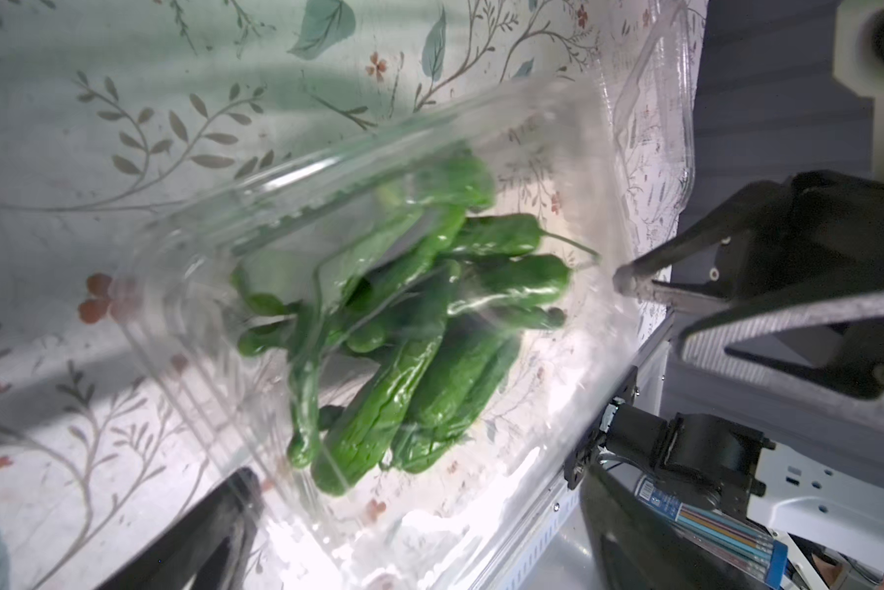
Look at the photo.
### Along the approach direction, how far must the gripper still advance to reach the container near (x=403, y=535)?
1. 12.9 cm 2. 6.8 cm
2

